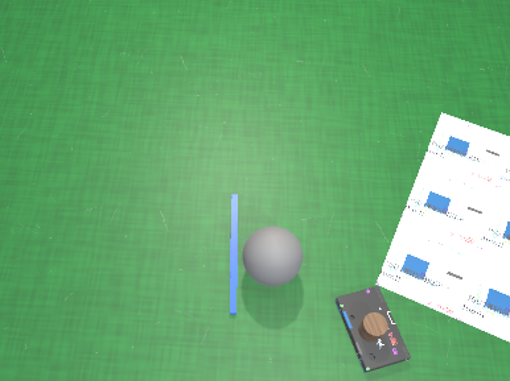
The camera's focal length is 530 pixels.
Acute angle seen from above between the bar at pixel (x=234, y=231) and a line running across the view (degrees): 90
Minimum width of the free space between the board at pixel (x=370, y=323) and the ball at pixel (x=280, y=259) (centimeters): 5
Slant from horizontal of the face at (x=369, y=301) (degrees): 0
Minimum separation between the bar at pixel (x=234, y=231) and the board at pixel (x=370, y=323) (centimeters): 12
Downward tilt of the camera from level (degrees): 58
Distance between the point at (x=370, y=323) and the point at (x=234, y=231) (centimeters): 20
